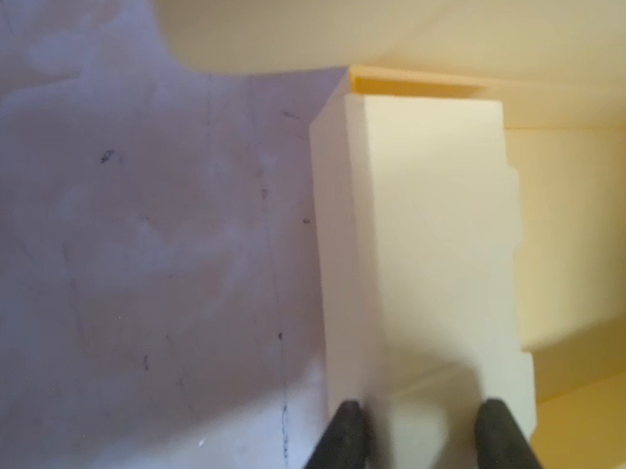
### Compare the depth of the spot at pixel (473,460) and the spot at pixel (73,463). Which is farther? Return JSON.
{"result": "spot at pixel (73,463)"}

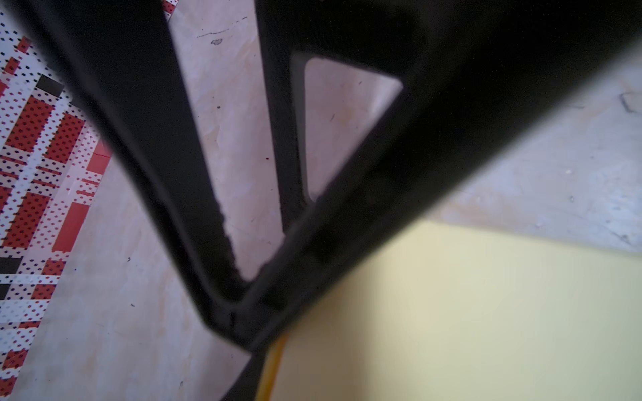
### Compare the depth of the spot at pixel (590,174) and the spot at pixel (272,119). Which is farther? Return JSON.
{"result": "spot at pixel (590,174)"}

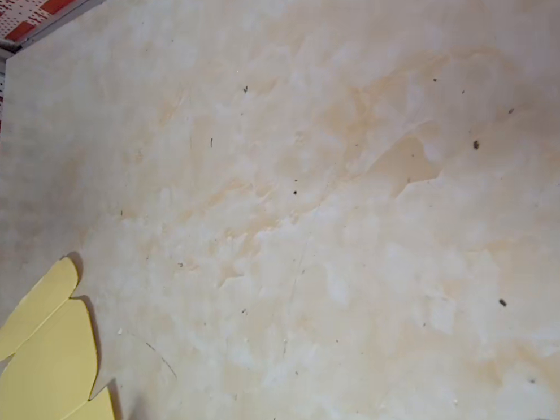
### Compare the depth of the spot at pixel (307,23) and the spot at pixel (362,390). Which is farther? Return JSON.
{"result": "spot at pixel (307,23)"}

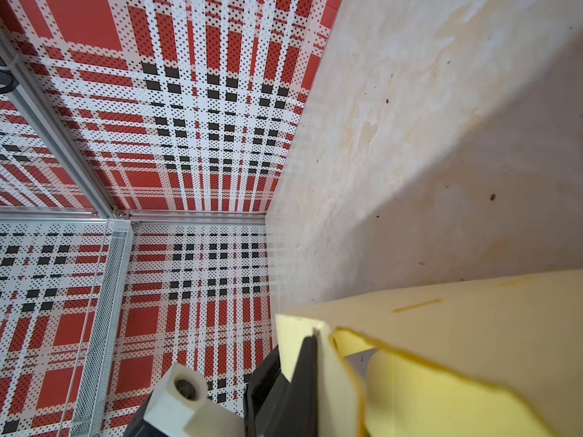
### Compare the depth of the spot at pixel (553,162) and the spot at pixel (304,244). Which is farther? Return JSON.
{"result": "spot at pixel (304,244)"}

